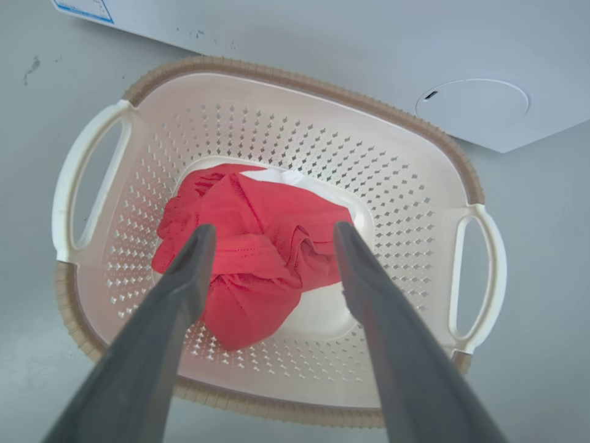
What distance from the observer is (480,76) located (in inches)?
11.83

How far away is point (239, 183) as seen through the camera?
0.292 meters

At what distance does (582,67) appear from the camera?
0.850ft

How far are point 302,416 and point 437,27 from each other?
32.1 cm

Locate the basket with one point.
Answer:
(284,76)

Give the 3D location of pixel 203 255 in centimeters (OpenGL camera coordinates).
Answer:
(-3.0, -1.1, -9.7)

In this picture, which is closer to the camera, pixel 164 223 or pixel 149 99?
pixel 149 99

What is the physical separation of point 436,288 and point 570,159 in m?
0.419

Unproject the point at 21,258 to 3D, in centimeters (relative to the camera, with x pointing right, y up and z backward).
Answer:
(-30.1, -4.1, -31.5)

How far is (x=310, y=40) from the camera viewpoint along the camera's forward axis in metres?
0.306

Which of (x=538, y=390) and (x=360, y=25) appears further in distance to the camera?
(x=538, y=390)

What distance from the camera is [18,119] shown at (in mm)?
340

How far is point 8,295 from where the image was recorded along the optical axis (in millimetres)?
307

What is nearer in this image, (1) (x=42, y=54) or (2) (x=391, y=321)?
(2) (x=391, y=321)

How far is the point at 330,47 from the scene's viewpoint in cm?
30.8

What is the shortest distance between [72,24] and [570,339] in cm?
81.5

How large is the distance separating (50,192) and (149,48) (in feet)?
0.721

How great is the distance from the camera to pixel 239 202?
28.9 centimetres
